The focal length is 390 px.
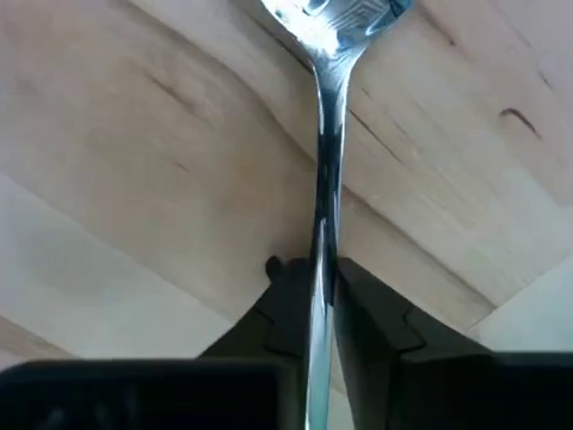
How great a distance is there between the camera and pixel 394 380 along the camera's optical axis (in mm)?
65

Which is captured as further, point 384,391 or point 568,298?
point 568,298

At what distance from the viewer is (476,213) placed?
9.9 cm

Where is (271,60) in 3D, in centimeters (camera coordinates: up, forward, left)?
(3.4, 8.5, 0.3)

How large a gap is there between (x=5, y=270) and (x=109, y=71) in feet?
0.216

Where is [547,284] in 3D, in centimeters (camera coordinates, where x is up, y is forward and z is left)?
(-2.0, 10.8, -7.4)

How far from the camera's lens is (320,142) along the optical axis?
0.301ft

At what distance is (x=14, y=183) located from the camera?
98mm

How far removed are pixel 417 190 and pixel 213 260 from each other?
57 mm

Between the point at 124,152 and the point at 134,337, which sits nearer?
the point at 124,152

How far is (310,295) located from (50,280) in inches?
3.04

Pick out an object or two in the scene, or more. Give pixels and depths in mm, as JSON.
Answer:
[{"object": "silver utensil", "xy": [322, 142], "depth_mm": 91}]

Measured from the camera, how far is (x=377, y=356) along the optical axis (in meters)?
0.072

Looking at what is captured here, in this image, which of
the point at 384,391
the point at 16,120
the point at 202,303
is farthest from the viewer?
the point at 202,303

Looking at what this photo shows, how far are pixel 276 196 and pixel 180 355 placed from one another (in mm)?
62

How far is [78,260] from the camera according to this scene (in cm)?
10.7

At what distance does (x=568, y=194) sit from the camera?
0.097 meters

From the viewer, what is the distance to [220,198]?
0.325 feet
